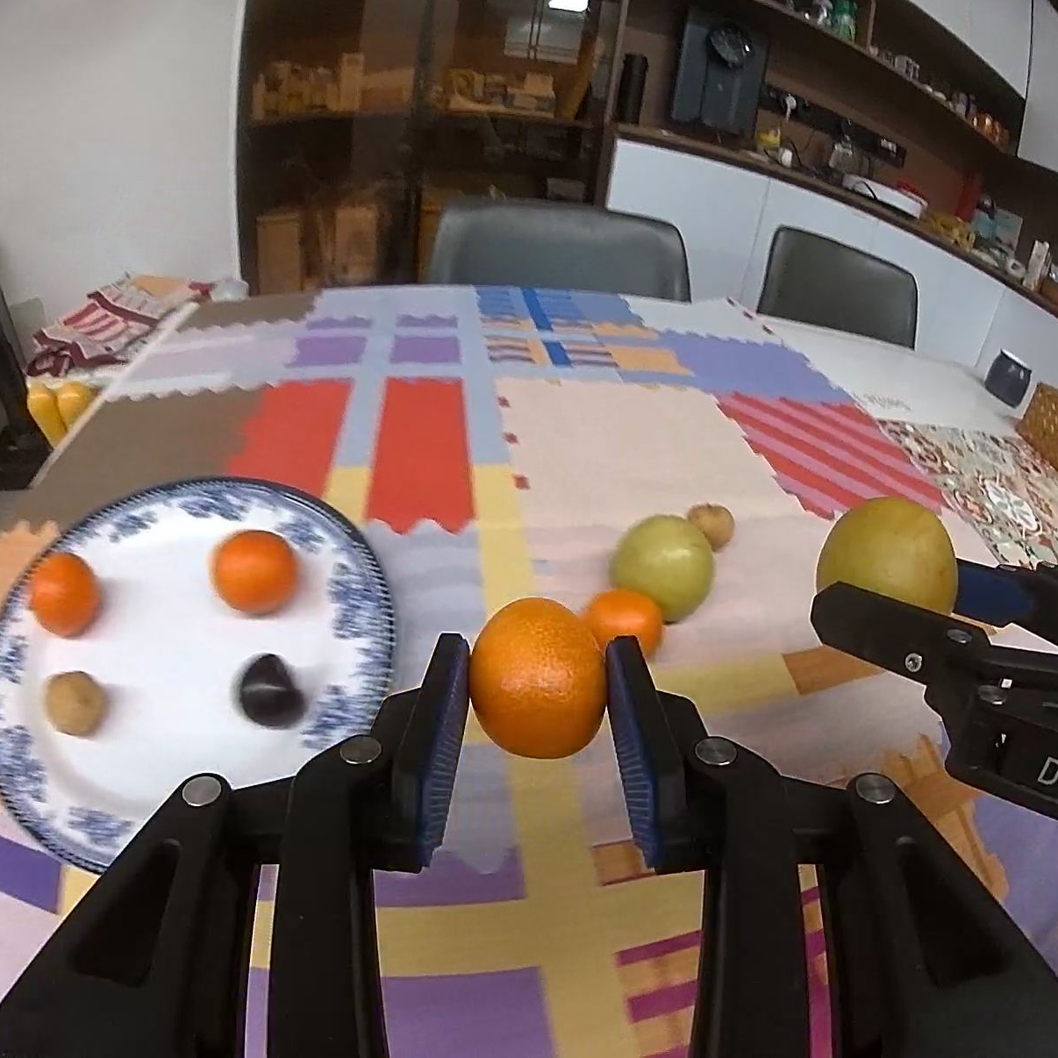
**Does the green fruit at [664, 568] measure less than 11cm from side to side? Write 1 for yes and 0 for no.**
1

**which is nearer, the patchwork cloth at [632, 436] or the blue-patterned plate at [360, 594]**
the blue-patterned plate

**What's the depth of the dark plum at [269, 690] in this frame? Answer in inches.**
6.7in

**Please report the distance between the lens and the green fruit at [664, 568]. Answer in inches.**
9.0in

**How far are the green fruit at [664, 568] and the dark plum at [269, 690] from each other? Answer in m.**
0.167m

